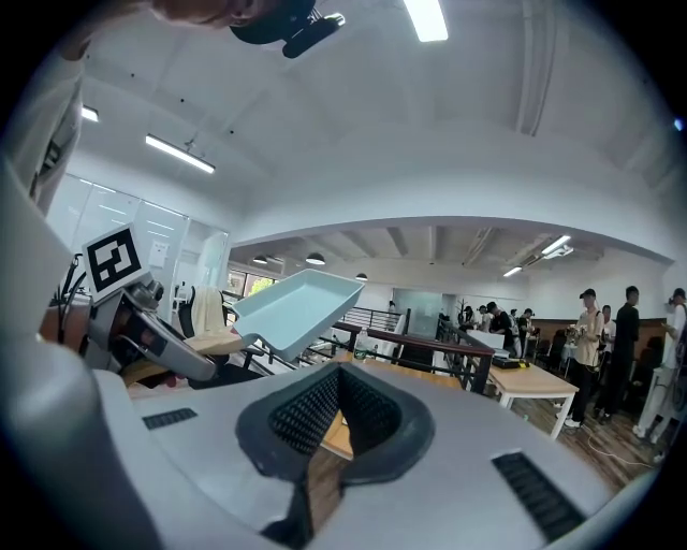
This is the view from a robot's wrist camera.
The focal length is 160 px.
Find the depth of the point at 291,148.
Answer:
2.36 meters from the camera.
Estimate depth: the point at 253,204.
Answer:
I'd say 3.19 meters.
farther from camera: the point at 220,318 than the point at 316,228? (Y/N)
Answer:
N
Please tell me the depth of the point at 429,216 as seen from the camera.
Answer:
It's about 1.36 meters away.
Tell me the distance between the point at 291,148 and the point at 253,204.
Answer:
My estimate is 1.51 meters.
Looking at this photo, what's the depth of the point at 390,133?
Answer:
Estimated at 1.78 meters.
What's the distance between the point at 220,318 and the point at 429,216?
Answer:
I get 2.14 meters.
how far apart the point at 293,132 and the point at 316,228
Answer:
Straight line: 1.76 meters.
